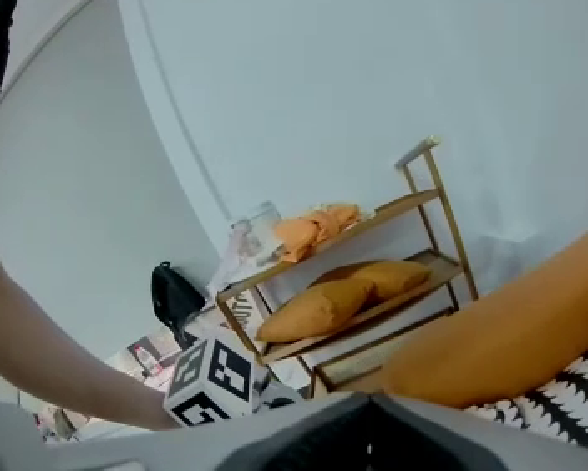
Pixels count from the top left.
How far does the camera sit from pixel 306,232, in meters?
0.616 m.
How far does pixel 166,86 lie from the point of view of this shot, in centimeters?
95.7 cm.
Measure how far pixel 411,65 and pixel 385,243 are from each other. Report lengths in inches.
27.9 in.
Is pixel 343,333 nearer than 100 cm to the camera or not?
Yes.
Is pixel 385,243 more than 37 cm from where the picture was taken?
Yes.
